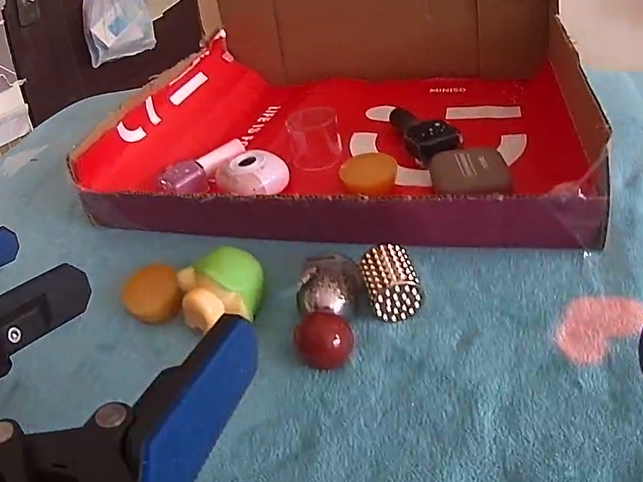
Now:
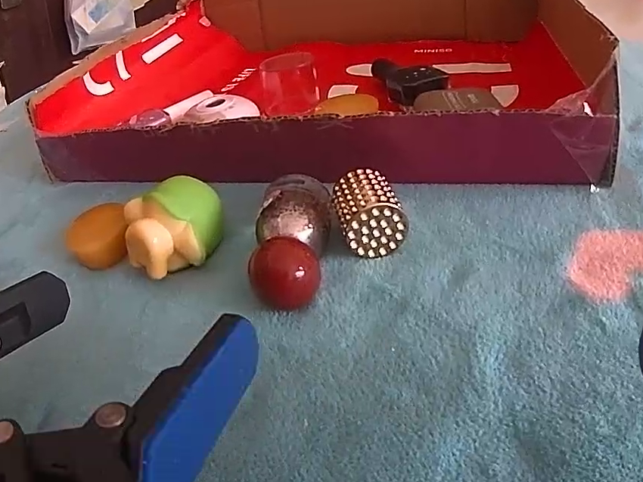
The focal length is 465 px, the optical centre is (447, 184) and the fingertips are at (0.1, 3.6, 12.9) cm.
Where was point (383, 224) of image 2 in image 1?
[404, 297]
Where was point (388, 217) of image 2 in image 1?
[408, 292]
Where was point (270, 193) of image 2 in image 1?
[307, 268]
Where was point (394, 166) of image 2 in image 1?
[413, 235]
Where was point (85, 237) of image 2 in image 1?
[140, 296]
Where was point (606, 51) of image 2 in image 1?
[600, 142]
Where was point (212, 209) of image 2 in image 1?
[256, 279]
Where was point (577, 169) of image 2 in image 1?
[572, 239]
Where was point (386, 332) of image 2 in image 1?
[407, 388]
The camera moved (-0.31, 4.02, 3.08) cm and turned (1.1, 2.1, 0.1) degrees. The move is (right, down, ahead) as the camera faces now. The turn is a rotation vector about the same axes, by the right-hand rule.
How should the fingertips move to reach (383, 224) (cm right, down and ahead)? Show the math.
Same point in image 1: (404, 297)
Lens distortion: small
Corrected for the turn = (404, 297) rotated by (-1.1, -2.1, -0.1) degrees = (387, 307)
Shift in y = 307 − 224 = 83 px
Pixels from centre = 307 − 184 = 123 px
Depth = (focal length × move down − pixels from centre × move ahead) ÷ shift = (465 × 4.02 − 123 × 3.08) ÷ 83 = (1869.3 − 378.84) ÷ 83 = 1490.46 ÷ 83 = 18.0 cm
Right of the camera = (x − centre x) × depth ÷ focal length = (383 − 447) × 18.0 ÷ 465 = -2.5 cm
Down from the camera = (y − centre y) × depth ÷ focal length = (224 − 184) × 18.0 ÷ 465 = 1.5 cm
Offset = (right, down, depth) − fingertips = (-2.5, 1.5, 18.0) − (0.1, 3.6, 12.9) = (-2.6, -2.1, 5.1) cm
Between the fingers? no
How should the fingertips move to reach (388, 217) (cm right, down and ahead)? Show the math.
Same point in image 1: (408, 292)
Lens distortion: small
Corrected for the turn = (408, 292) rotated by (-1.1, -2.1, -0.1) degrees = (391, 302)
Shift in y = 302 − 217 = 85 px
Pixels from centre = 302 − 184 = 118 px
Depth = (focal length × move down − pixels from centre × move ahead) ÷ shift = (465 × 4.02 − 118 × 3.08) ÷ 85 = (1869.3 − 363.44) ÷ 85 = 1505.86 ÷ 85 = 17.7 cm
Right of the camera = (x − centre x) × depth ÷ focal length = (388 − 447) × 17.7 ÷ 465 = -2.2 cm
Down from the camera = (y − centre y) × depth ÷ focal length = (217 − 184) × 17.7 ÷ 465 = 1.3 cm
Offset = (right, down, depth) − fingertips = (-2.2, 1.3, 17.7) − (0.1, 3.6, 12.9) = (-2.3, -2.3, 4.8) cm
Between the fingers? no
